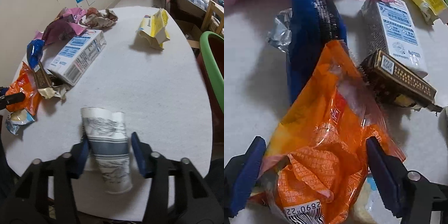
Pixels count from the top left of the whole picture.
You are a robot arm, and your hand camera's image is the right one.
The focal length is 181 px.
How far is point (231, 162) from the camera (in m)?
0.081
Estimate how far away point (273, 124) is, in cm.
14.1
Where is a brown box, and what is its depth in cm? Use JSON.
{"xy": [401, 82], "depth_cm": 12.8}
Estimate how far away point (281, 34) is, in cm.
12.8
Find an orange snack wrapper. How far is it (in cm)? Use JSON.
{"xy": [330, 138], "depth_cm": 9.9}
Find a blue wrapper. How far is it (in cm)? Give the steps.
Pixel: (310, 21)
Edges: (290, 40), (347, 40)
Size in the image = 347 - 290 = 57 px
True size ≈ 4.0 cm
Depth = focal length * true size / size in the image = 181 * 4.0 / 57 = 12.7 cm
